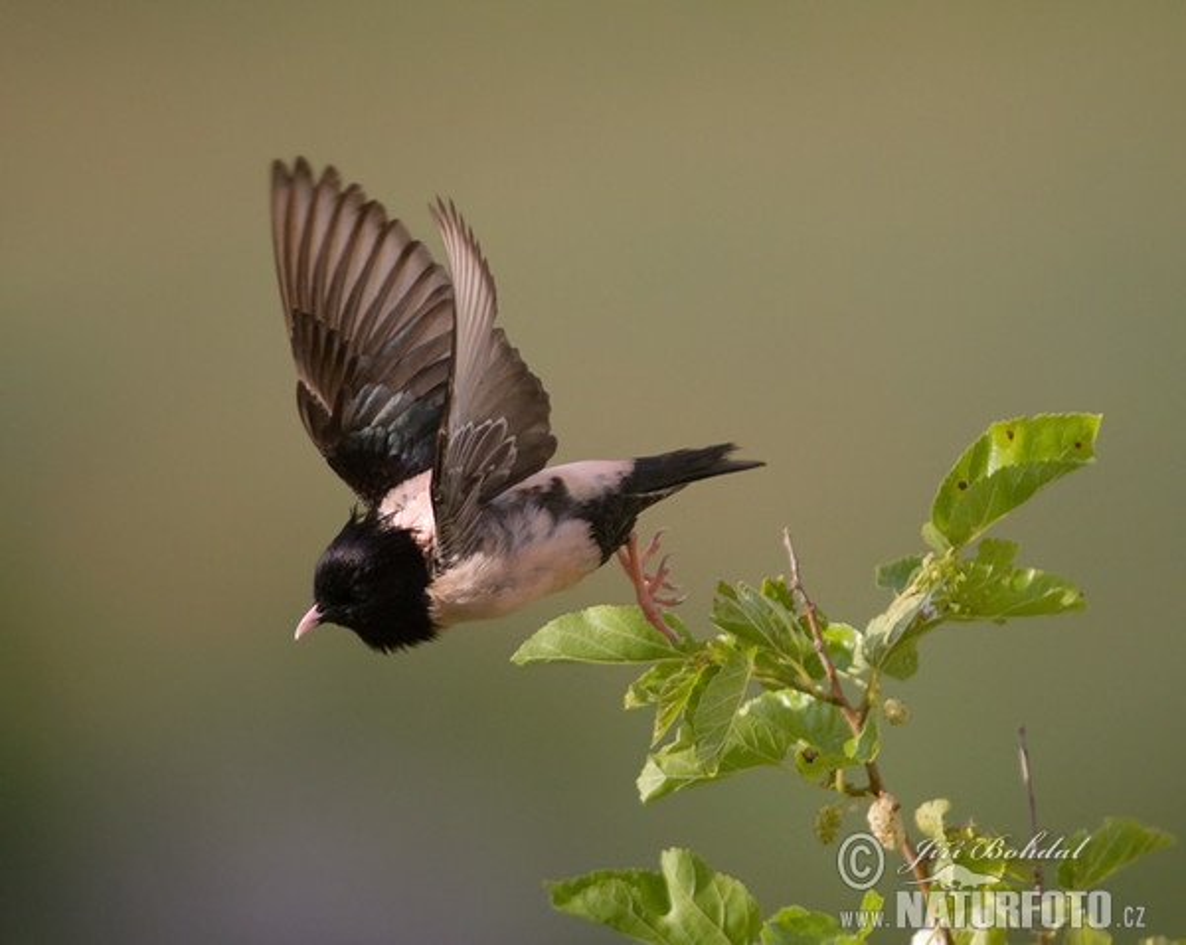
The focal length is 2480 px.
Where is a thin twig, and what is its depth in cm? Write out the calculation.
Position in the image: (850, 710)
Edges: (783, 528), (945, 940)
Size in pixels = √((945 - 783)² + (940 - 528)²) = 443 px
True size ≈ 15.2 cm
Depth = focal length · true size / size in pixels = 2480 · 15.2 / 443 = 85.1 cm
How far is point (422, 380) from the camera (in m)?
1.275
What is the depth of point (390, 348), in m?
1.285
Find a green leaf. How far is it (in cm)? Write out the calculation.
Position in the image: (754, 744)
Edges: (639, 775), (843, 718)
Size in pixels = √((843 - 639)² + (775 - 718)²) = 212 px
True size ≈ 7.4 cm
Depth = focal length · true size / size in pixels = 2480 · 7.4 / 212 = 86.6 cm
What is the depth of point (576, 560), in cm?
115.1
